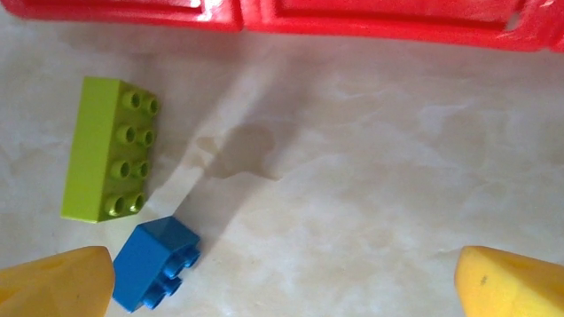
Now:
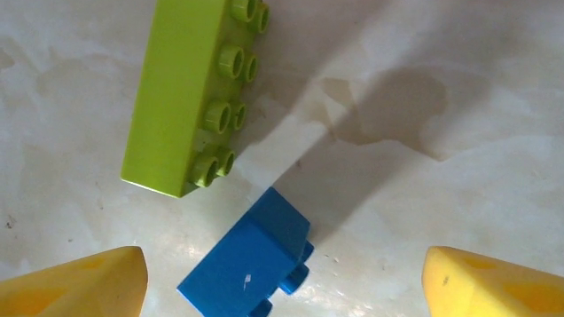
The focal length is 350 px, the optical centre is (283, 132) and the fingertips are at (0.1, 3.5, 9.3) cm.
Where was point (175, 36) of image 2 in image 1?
[90, 124]
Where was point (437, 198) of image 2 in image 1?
[279, 206]
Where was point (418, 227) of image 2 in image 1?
[270, 229]
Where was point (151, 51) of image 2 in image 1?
[76, 135]
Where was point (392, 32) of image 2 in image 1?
[235, 103]
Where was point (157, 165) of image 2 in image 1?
[82, 203]
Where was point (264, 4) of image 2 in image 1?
[152, 97]
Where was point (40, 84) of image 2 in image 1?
[12, 169]
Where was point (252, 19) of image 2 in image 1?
[139, 108]
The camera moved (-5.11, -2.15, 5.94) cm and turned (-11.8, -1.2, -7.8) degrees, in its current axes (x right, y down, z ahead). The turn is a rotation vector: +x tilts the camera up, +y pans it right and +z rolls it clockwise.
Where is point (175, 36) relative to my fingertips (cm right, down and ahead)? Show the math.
In image 1: (90, 124)
Lens distortion: small
Without the rotation = (90, 124) rotated by (11.8, 1.2, 7.8) degrees = (101, 25)
Shift in x = 101 - 175 = -74 px
Pixels from centre = 101 - 283 = -182 px
Depth = (focal length · move right - pixels from centre · move ahead) / shift = (350 · (-5.11) - (-182) · 5.94) / (-74) = (-1788.5 - (-1081.08)) / (-74) = -707.42 / (-74) = 9.6 cm
Right of the camera = (x - centre x) · depth / focal length = (175 - 283) · 9.6 / 350 = -3.0 cm
Down from the camera = (y - centre y) · depth / focal length = (36 - 132) · 9.6 / 350 = -2.6 cm
From the fingertips = (right, down, depth) - fingertips = (-3.0, -2.6, 9.6) - (0.1, 3.5, 9.3) = (-3.1, -6.1, 0.3) cm
Between the fingers? no
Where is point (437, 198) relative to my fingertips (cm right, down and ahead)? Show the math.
In image 1: (279, 206)
Lens distortion: small
Without the rotation = (279, 206) rotated by (11.8, 1.2, 7.8) degrees = (281, 132)
Shift in x = 281 - 437 = -156 px
Pixels from centre = 281 - 283 = -2 px
Depth = (focal length · move right - pixels from centre · move ahead) / shift = (350 · (-5.11) - (-2) · 5.94) / (-156) = (-1788.5 - (-11.88)) / (-156) = -1776.62 / (-156) = 11.4 cm
Right of the camera = (x - centre x) · depth / focal length = (437 - 283) · 11.4 / 350 = 5.0 cm
Down from the camera = (y - centre y) · depth / focal length = (198 - 132) · 11.4 / 350 = 2.1 cm
From the fingertips = (right, down, depth) - fingertips = (5.0, 2.1, 11.4) - (0.1, 3.5, 9.3) = (4.9, -1.4, 2.1) cm
Between the fingers? no
